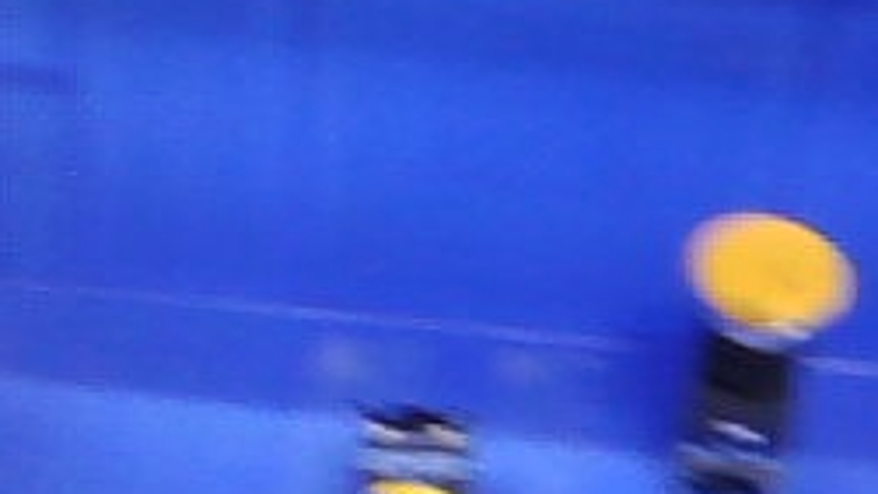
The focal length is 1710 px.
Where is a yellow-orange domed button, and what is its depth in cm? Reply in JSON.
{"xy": [760, 271], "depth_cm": 42.0}
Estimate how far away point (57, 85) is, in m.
0.469
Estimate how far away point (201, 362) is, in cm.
49.2
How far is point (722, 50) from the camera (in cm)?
44.3
